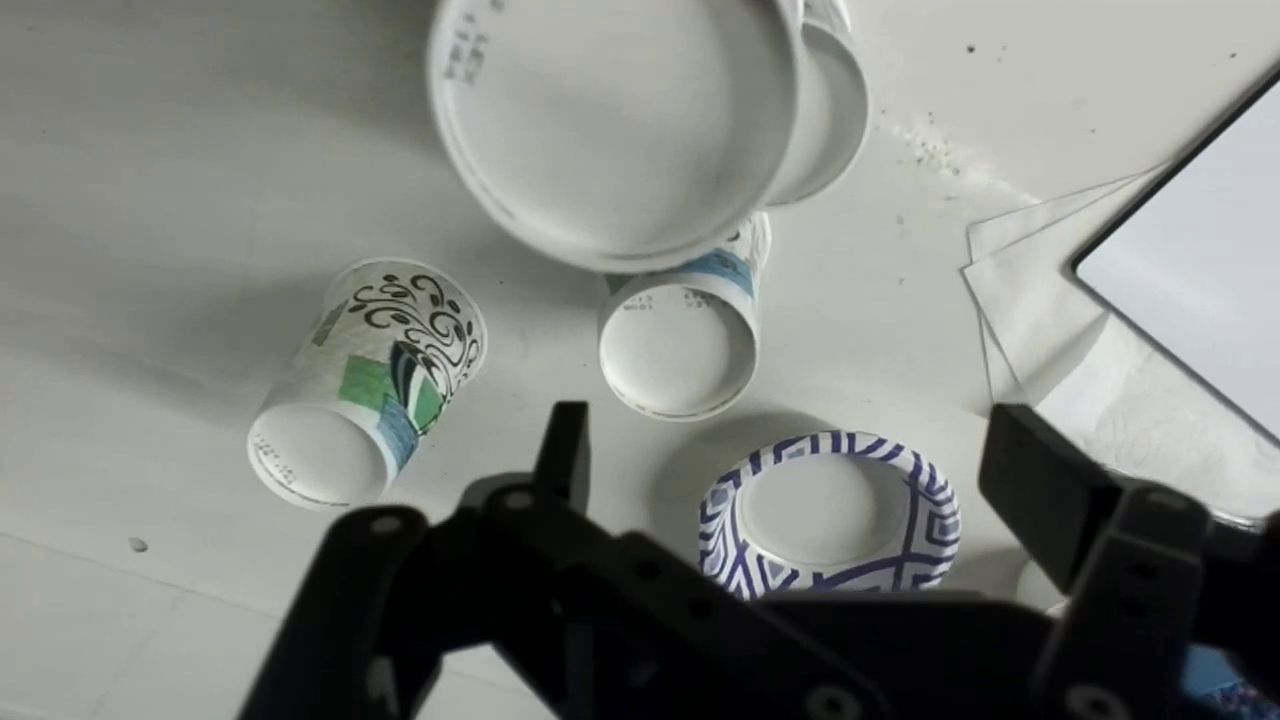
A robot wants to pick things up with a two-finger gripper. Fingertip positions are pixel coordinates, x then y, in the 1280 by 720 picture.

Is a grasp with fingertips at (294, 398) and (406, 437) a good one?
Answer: No

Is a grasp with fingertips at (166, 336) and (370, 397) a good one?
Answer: No

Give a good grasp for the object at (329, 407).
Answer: [[264, 353], [439, 452]]

